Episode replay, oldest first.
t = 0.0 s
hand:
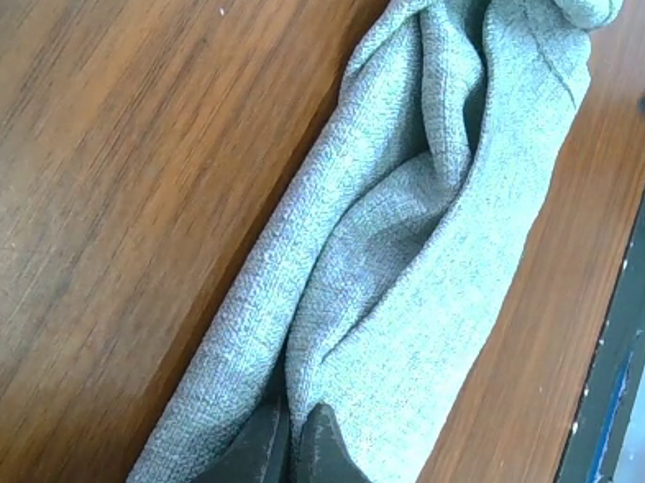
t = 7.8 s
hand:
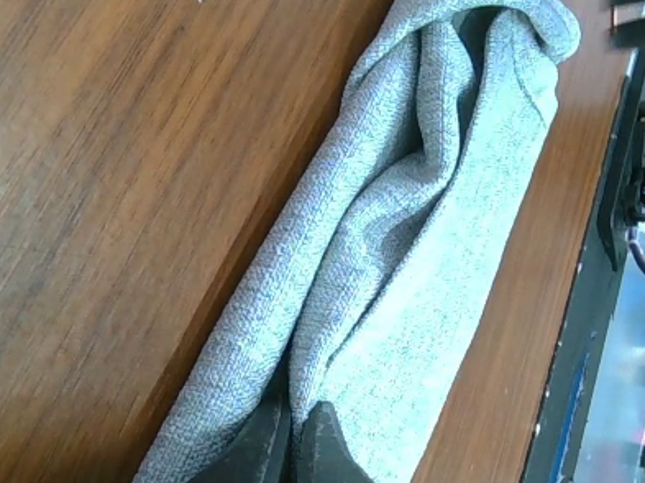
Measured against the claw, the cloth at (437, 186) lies right.
